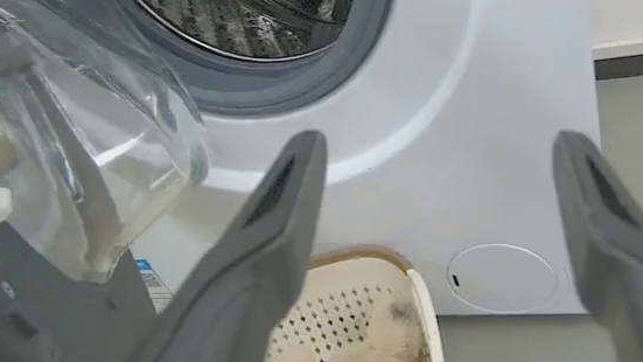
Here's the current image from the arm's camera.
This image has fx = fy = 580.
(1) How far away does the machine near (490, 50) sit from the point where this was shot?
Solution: 42.1cm.
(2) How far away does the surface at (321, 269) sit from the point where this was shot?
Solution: 61.1cm.
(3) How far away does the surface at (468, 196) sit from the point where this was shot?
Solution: 52.4cm.
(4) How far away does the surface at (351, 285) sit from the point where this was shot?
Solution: 62.2cm.
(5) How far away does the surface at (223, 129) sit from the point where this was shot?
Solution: 58.4cm.
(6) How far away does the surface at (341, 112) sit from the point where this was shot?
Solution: 52.6cm.
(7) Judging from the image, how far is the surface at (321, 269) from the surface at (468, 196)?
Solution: 17.6cm.
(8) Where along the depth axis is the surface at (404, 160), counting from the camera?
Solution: 51.9cm.
